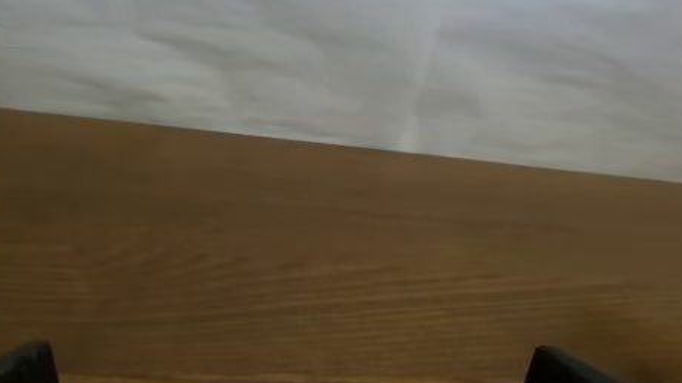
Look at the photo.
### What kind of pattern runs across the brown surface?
Wood grain

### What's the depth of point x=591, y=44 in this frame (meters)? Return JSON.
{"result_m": 0.665}

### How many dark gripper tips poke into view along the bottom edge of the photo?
Two dark gripper tips are visible.

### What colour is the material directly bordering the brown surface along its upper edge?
White or pale grey

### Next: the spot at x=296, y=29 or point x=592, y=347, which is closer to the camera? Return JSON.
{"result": "point x=592, y=347"}

